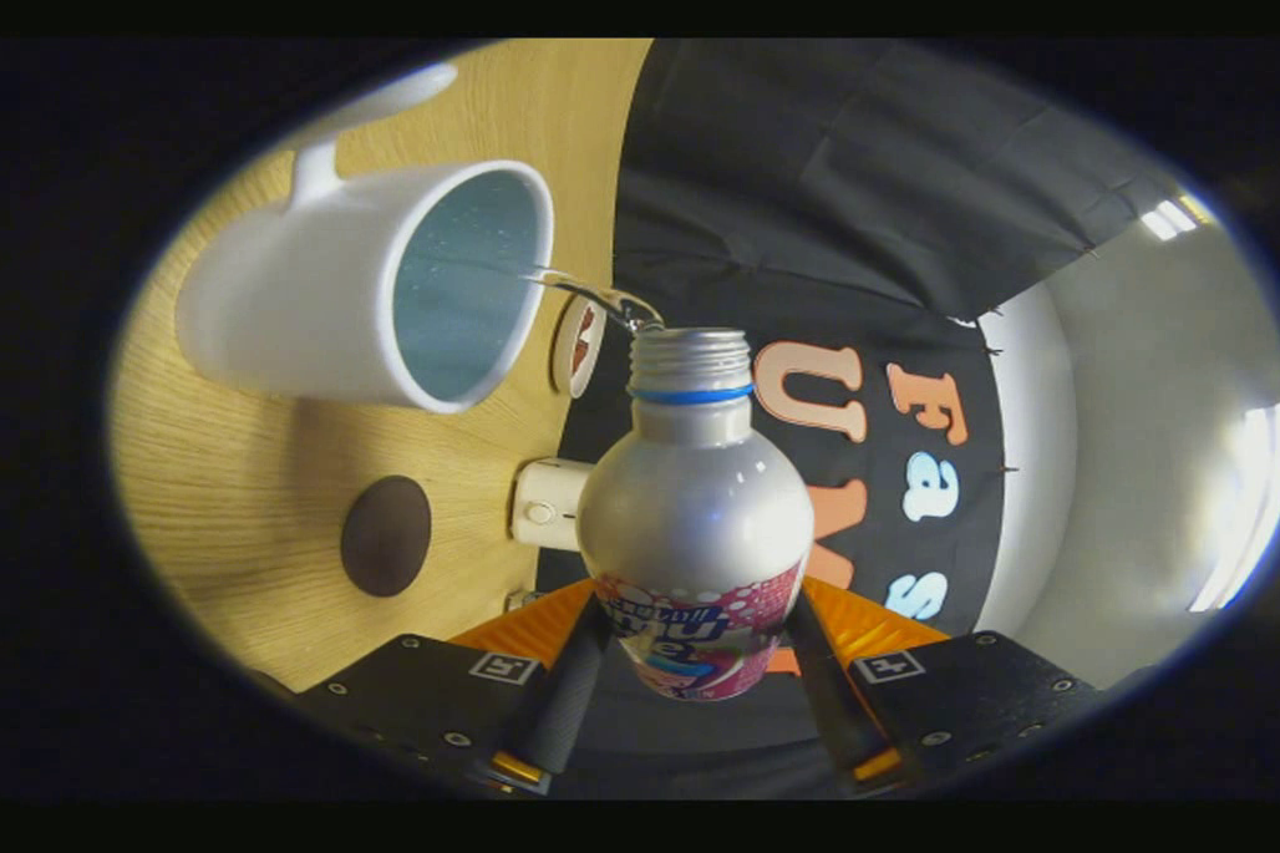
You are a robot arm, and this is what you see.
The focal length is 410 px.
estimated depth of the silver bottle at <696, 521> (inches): 3.5
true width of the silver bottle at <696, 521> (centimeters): 6.0
